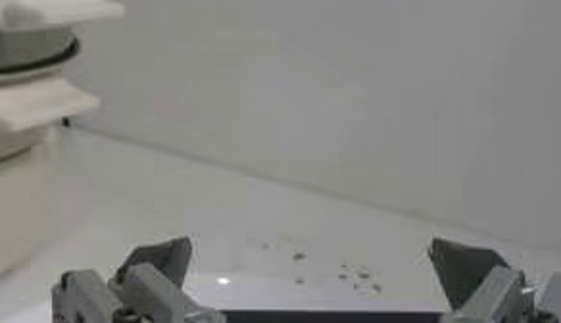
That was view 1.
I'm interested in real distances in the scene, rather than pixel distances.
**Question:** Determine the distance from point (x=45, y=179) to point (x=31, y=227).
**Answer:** 3.4 centimeters

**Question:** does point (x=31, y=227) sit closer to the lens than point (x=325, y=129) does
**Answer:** yep

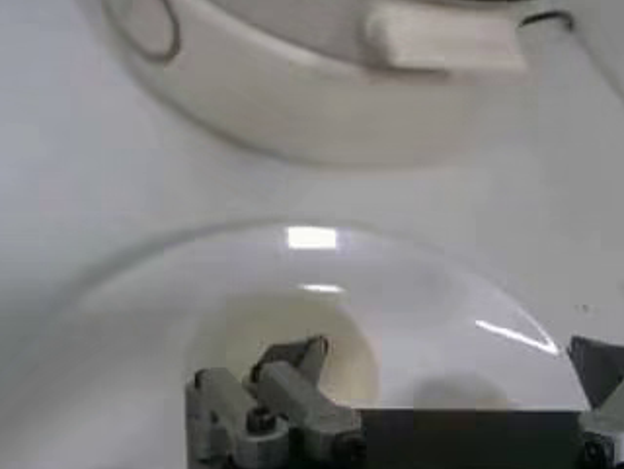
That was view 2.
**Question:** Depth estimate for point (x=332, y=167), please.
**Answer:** 42.2 centimeters

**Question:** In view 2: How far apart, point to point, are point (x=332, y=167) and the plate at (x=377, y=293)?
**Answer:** 10.5 centimeters

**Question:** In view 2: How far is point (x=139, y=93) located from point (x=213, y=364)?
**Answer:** 19.0 centimeters

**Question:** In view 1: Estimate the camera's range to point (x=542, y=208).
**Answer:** 63.8 centimeters

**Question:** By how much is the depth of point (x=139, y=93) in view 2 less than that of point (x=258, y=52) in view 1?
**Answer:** 24.4 centimeters

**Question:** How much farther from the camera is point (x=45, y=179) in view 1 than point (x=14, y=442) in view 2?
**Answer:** 17.3 centimeters

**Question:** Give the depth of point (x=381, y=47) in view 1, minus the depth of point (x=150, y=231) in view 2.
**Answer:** 26.6 centimeters

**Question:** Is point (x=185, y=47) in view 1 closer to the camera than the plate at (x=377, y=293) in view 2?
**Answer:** nope

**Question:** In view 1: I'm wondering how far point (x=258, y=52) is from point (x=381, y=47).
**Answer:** 12.9 centimeters

